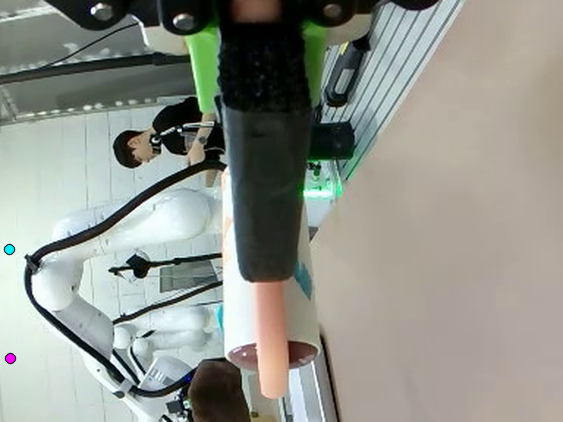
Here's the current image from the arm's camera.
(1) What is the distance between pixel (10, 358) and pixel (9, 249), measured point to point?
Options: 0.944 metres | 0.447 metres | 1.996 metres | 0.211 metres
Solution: 0.944 metres
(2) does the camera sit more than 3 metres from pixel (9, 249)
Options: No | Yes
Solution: Yes
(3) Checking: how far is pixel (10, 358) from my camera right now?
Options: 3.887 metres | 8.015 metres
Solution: 3.887 metres
